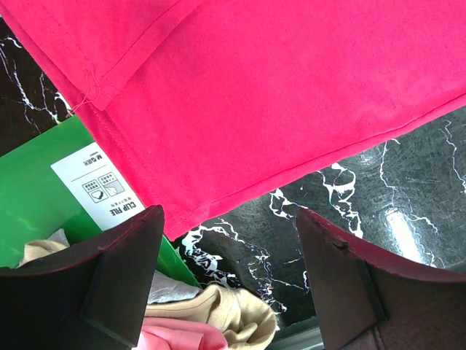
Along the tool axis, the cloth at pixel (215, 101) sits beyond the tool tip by 10 cm.
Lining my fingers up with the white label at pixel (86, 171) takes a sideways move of 12 cm left.
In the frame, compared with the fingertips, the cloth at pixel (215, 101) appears higher.
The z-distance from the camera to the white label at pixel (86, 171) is 23 cm.
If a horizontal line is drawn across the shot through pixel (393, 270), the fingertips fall above it.
